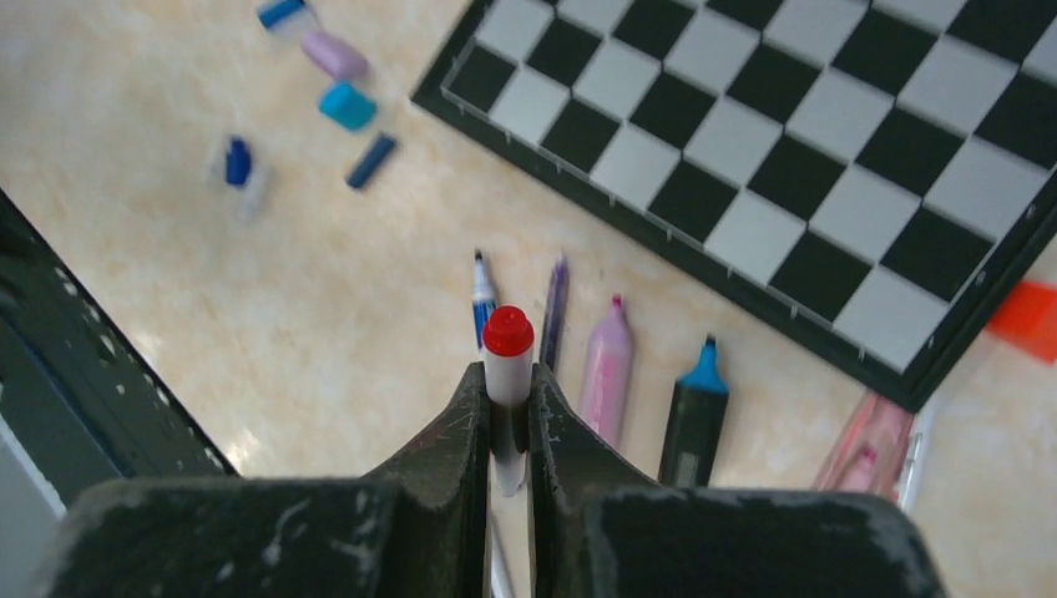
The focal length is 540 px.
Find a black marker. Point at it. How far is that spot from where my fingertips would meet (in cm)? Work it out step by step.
Where the fingertips would meet: at (514, 377), depth: about 14.9 cm
Black marker: at (698, 395), depth: about 27.4 cm
Forward = object depth - fingertip depth = 27.4 - 14.9 = 12.5 cm
Right of the fingertips: about 9.0 cm
Down from the fingertips: about 2.7 cm
Total distance = sqrt(forward^2 + right^2 + down^2) = sqrt(12.5^2 + 9.0^2 + 2.7^2) = 15.6 cm
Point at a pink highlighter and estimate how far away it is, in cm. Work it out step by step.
Location: (611, 351)
Edge pixels: (584, 366), (629, 373)
Size in the image = sqrt((629 - 584)^2 + (373 - 366)^2) = 46 px
True size: about 2.4 cm
Depth = focal length * true size / size in the image = 540 * 2.4 / 46 = 28.2 cm
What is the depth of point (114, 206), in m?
0.41
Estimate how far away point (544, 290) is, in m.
0.32
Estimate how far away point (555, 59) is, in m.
0.30
